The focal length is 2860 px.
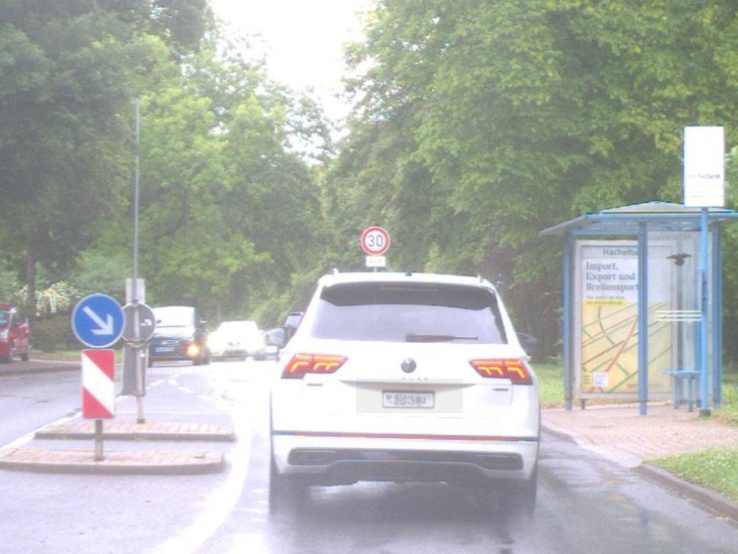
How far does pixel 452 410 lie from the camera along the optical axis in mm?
18084

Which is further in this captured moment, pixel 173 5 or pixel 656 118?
pixel 173 5

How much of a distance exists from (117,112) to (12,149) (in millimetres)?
2681

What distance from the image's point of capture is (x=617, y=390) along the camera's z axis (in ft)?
119

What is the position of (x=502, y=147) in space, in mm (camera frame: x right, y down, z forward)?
(2239, -2172, 48020)

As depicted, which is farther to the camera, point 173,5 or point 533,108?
point 173,5

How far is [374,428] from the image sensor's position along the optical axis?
59.2ft

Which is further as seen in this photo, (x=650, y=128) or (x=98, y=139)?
(x=98, y=139)

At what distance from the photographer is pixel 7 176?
76346mm

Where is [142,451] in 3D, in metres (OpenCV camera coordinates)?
(-1.96, 1.50, 24.74)

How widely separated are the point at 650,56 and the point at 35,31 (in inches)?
863

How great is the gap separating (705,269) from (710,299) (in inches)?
15.6

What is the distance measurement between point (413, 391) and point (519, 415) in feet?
2.30

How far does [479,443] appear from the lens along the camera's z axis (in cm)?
1800

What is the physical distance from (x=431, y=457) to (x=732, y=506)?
3490 mm

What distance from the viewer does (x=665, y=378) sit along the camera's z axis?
111ft

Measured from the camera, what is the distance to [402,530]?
18039 millimetres

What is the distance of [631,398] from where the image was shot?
3614 centimetres

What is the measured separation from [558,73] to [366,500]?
29520mm

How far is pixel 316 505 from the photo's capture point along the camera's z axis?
18.4 metres

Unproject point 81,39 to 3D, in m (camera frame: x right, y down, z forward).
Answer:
(-6.75, -5.54, 67.47)
